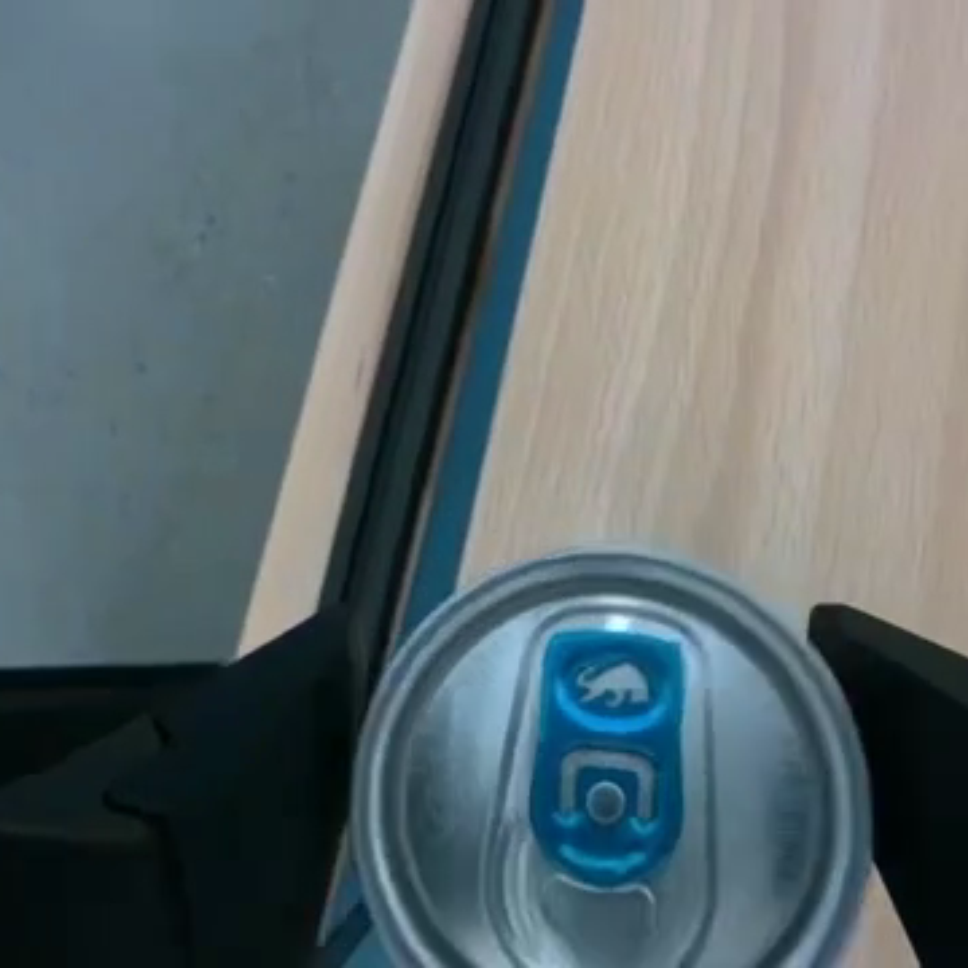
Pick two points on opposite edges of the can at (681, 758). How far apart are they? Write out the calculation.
Real size ≈ 5.1 cm
Opposite edges: (358, 758), (861, 758)
Apparent size = 861 - 358 = 503 px
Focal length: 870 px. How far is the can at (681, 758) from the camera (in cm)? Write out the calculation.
Distance from the camera = focal length × real size / apparent size = 870 × 5.1 / 503 = 8.8 cm
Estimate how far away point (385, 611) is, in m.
0.242
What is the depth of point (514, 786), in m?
0.088
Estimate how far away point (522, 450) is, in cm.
23.9
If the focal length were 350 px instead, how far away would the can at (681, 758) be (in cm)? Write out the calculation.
Distance from the camera = focal length × real size / apparent size = 350 × 5.1 / 503 = 3.5 cm
